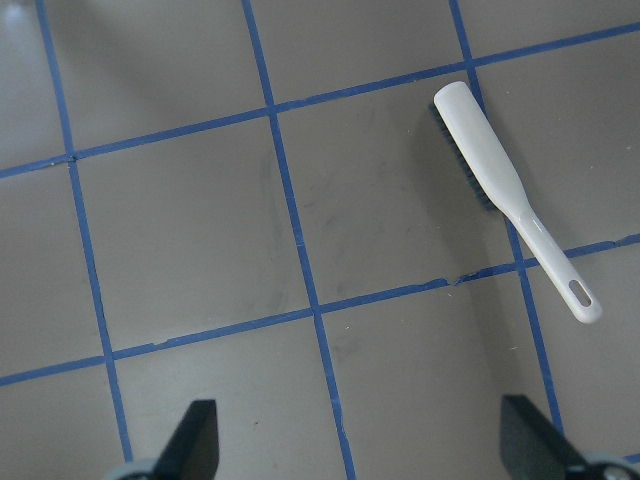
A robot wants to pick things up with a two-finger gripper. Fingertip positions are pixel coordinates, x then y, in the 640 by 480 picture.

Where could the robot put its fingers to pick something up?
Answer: [[479, 211], [526, 189]]

